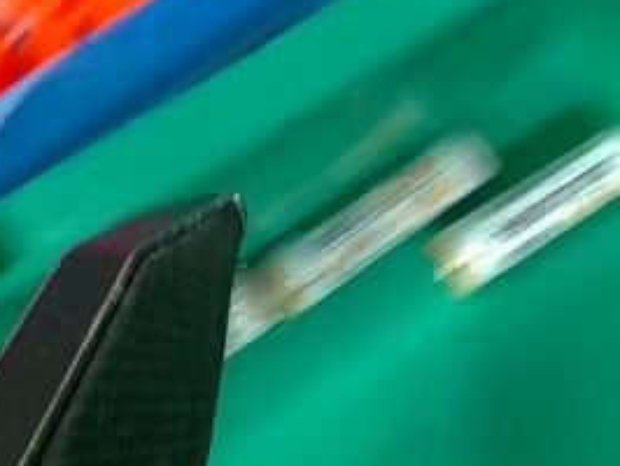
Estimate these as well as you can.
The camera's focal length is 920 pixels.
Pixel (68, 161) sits 126 mm from the camera.
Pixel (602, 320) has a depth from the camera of 192 mm.
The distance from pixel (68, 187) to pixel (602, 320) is 118 mm.
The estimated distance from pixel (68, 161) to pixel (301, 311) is 77 mm.
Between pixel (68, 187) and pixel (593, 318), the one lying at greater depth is pixel (593, 318).
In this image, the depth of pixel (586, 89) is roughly 196 mm.
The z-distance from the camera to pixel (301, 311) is 191 mm.
